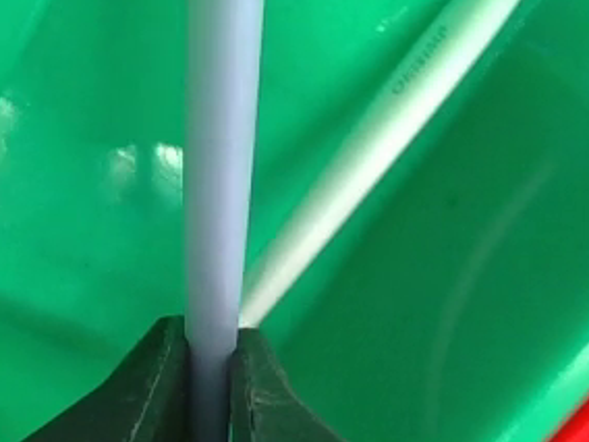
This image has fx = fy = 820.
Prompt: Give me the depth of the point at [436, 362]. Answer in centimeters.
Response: 16.9cm

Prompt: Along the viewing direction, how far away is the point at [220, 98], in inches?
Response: 3.9in

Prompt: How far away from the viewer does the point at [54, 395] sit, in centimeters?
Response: 19.7cm

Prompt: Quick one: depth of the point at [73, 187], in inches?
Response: 7.4in

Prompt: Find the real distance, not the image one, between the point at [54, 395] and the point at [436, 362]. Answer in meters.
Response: 0.094m

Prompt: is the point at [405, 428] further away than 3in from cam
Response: yep

